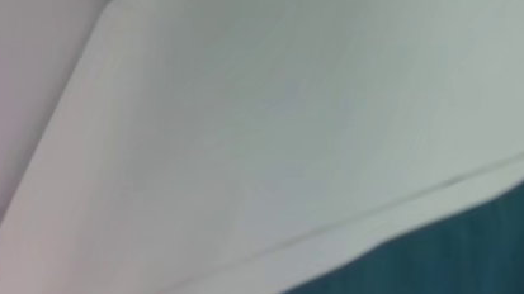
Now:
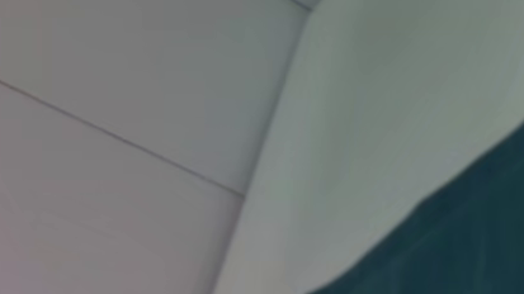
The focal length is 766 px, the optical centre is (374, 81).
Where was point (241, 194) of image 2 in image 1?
[0, 210]
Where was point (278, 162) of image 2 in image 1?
[51, 180]
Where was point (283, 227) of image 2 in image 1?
[50, 268]
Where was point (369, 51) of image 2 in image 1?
[179, 72]
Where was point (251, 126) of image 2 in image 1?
[22, 127]
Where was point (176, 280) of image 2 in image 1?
out of view
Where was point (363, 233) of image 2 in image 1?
out of view
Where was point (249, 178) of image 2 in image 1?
[12, 190]
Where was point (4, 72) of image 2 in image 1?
out of view
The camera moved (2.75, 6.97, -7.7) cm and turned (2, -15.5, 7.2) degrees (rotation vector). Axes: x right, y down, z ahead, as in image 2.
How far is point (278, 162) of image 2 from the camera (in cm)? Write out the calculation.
In image 1: (51, 180)
Lens distortion: small
Corrected for the turn = (51, 180) rotated by (-2, 15.5, -7.2) degrees = (289, 224)
Shift in y = 224 − 162 = 62 px
Pixels from centre = 224 − 81 = 143 px
Depth = (focal length × move down − pixels from centre × move ahead) ÷ shift = (766 × 6.97 − 143 × (-7.7)) ÷ 62 = (5339.02 − (-1101.1)) ÷ 62 = 6440.12 ÷ 62 = 103.9 cm
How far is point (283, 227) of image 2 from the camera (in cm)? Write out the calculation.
In image 1: (50, 268)
Lens distortion: small
Corrected for the turn = (50, 268) rotated by (-2, 15.5, -7.2) degrees = (297, 307)
Shift in y = 307 − 227 = 80 px
Pixels from centre = 307 − 81 = 226 px
Depth = (focal length × move down − pixels from centre × move ahead) ÷ shift = (766 × 6.97 − 226 × (-7.7)) ÷ 80 = (5339.02 − (-1740.2)) ÷ 80 = 7079.22 ÷ 80 = 88.5 cm
